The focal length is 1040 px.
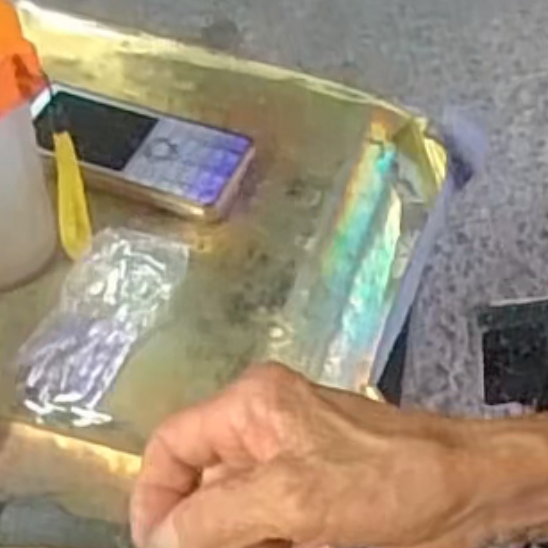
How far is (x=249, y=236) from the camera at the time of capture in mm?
521

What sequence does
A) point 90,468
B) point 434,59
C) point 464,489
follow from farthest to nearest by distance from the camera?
point 434,59 > point 90,468 > point 464,489

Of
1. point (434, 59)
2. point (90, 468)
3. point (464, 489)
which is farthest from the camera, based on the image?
point (434, 59)

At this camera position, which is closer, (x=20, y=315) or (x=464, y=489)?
(x=464, y=489)

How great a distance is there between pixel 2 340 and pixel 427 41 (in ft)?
3.765

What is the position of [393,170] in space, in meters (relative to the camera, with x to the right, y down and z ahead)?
(0.065, -0.057, 0.565)

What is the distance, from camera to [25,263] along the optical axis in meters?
0.495

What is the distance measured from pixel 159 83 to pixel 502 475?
1.192ft

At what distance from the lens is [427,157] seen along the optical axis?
0.576 meters

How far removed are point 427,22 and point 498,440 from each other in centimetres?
129.8

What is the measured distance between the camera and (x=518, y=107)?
141.6 cm

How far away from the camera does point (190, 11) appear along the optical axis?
1.564 m

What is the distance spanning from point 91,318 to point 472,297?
788mm

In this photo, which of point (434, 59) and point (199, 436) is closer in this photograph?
point (199, 436)

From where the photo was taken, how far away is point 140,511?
349mm

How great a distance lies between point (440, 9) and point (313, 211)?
111.2cm

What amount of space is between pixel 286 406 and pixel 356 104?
0.300 meters

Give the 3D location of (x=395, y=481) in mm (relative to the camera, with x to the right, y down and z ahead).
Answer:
(35, 60, 303)

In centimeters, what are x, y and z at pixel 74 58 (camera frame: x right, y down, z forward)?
(-11.5, -12.5, 60.5)

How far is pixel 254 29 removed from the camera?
1543 mm

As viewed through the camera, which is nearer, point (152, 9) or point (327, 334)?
point (327, 334)

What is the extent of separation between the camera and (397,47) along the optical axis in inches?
59.59

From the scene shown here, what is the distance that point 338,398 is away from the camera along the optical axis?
1.064 feet
